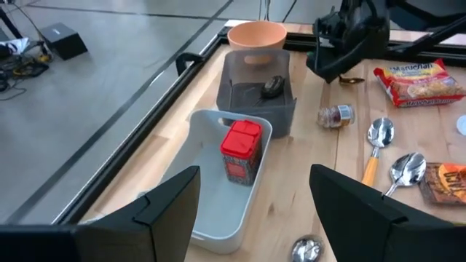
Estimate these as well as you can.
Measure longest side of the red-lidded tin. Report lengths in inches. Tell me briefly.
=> Around 3.9 inches long.
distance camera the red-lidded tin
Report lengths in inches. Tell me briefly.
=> Looks like 13.1 inches.
